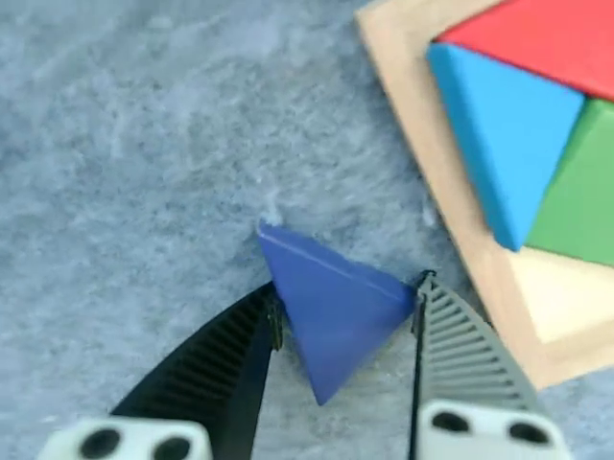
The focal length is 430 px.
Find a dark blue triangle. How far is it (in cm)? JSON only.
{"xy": [346, 306], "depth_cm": 11.3}
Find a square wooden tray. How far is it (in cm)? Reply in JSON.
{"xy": [549, 302], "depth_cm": 12.2}
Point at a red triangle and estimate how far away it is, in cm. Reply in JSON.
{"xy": [554, 38], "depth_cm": 7.7}
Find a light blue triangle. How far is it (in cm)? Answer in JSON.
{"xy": [512, 117], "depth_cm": 8.2}
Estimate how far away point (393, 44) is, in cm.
7.8
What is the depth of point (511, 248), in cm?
9.4
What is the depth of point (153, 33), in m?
0.083
